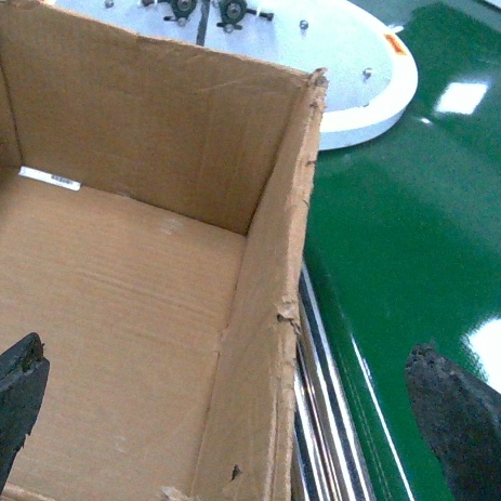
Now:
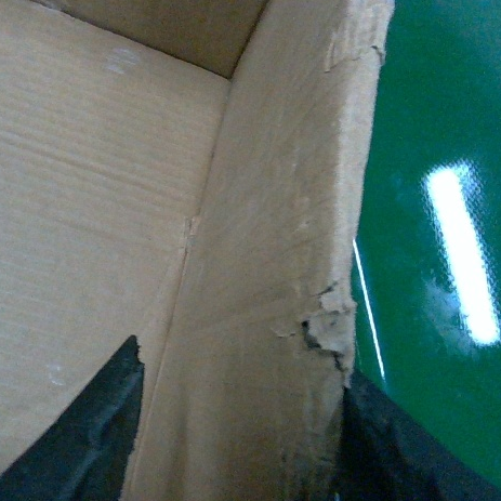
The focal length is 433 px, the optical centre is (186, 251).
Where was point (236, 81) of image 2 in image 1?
[249, 236]
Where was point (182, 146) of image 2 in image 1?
[214, 281]
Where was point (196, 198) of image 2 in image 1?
[225, 316]
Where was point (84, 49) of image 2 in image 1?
[145, 220]
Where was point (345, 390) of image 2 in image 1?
on the gripper
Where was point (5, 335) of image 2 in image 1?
[86, 412]
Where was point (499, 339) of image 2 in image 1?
hidden
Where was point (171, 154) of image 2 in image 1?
[206, 286]
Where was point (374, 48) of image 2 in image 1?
[304, 201]
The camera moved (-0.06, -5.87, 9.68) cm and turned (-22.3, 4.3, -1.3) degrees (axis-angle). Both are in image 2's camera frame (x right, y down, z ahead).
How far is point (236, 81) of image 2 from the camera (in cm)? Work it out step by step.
Match in image 1: (249, 236)
Lens distortion: small
Corrected for the turn = (249, 236) rotated by (22.3, -4.3, 1.3) degrees = (222, 58)
Disparity in y = 58 − 81 = -23 px
Pixels from centre = 58 − 251 = -193 px
Depth = (focal length × move down − pixels from centre × move ahead) ÷ disparity = (433 × (-5.87) − (-193) × 9.68) ÷ (-23) = (-2541.71 − (-1868.24)) ÷ (-23) = -673.47 ÷ (-23) = 29.3 cm
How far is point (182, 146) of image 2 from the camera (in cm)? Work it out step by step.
Match in image 1: (214, 281)
Lens distortion: small
Corrected for the turn = (214, 281) rotated by (22.3, -4.3, 1.3) degrees = (183, 108)
Disparity in y = 108 − 146 = -38 px
Pixels from centre = 108 − 251 = -143 px
Depth = (focal length × move down − pixels from centre × move ahead) ÷ disparity = (433 × (-5.87) − (-143) × 9.68) ÷ (-38) = (-2541.71 − (-1384.24)) ÷ (-38) = -1157.47 ÷ (-38) = 30.5 cm
